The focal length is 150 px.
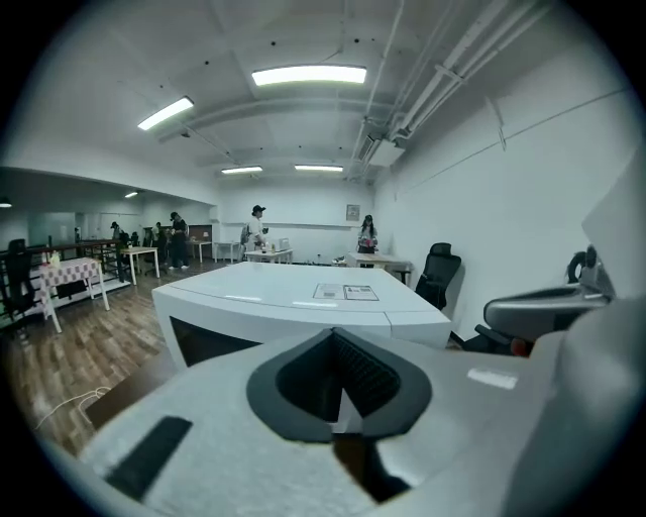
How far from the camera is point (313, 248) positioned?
5198mm

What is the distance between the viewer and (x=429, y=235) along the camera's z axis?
84.29 inches

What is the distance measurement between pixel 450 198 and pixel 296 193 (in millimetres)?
4379

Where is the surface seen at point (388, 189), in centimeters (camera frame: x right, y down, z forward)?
(161.4, -175.9, 371.4)

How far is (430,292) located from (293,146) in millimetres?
4253

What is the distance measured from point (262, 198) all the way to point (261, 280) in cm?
533.9

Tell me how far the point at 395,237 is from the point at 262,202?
426.0cm

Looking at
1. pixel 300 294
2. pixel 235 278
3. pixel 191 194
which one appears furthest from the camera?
pixel 191 194

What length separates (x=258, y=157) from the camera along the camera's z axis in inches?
148.08

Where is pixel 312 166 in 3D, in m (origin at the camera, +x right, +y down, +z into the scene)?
(-0.366, -2.195, 3.421)

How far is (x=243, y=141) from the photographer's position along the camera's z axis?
2971mm

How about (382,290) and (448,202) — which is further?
(448,202)

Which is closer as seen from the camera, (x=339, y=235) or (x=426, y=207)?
(x=426, y=207)

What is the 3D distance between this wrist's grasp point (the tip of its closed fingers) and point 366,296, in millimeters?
118

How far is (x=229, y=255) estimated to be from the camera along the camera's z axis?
197.26 inches

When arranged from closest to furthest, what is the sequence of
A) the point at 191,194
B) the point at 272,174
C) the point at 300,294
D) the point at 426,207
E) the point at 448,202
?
the point at 300,294 < the point at 448,202 < the point at 426,207 < the point at 191,194 < the point at 272,174

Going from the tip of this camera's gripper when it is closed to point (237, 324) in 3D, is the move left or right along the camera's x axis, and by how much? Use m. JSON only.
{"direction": "left", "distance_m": 0.110}

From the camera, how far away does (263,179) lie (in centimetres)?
467.8

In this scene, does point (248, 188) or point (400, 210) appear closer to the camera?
point (400, 210)

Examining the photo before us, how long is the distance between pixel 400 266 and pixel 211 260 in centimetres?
606.5

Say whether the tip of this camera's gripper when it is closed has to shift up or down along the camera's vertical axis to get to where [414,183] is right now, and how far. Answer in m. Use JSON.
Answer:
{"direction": "up", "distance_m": 1.419}

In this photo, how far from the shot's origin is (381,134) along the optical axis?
2.294 metres

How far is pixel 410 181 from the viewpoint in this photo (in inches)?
103.76

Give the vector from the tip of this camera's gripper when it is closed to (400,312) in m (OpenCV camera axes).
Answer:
(0.079, 0.015, 0.056)

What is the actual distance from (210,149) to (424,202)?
5174 mm

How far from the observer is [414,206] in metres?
2.554

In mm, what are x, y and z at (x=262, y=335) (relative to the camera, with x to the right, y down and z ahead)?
(-71, 89, 150)
